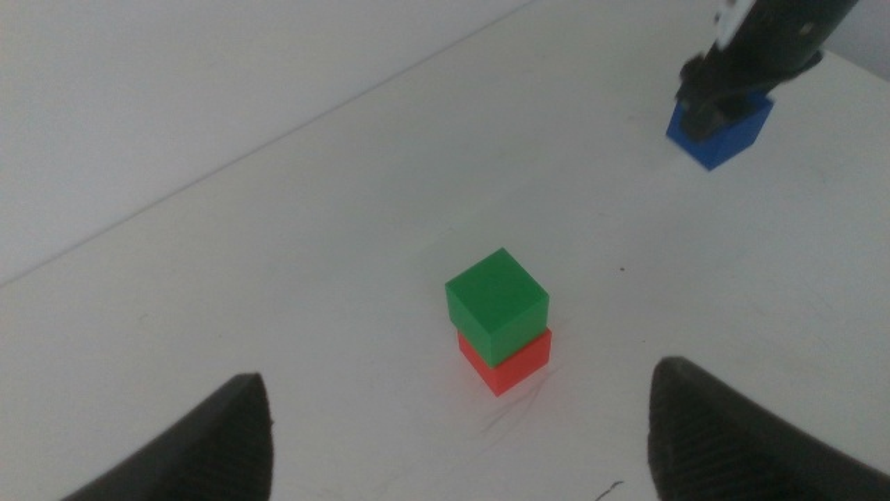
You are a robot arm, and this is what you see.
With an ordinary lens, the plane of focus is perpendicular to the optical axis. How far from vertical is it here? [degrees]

54 deg

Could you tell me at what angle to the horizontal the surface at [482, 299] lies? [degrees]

5 deg

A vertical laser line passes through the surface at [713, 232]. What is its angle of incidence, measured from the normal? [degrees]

0 deg

